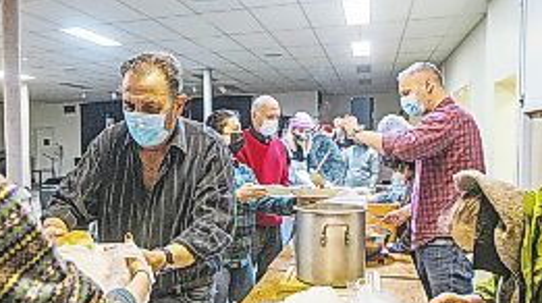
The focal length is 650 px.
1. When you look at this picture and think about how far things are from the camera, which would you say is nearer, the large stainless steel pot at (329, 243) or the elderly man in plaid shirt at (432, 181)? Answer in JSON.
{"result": "large stainless steel pot"}
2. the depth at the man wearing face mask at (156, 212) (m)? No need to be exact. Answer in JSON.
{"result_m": 2.25}
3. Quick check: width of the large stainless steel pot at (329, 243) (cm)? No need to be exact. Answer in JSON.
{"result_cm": 28}
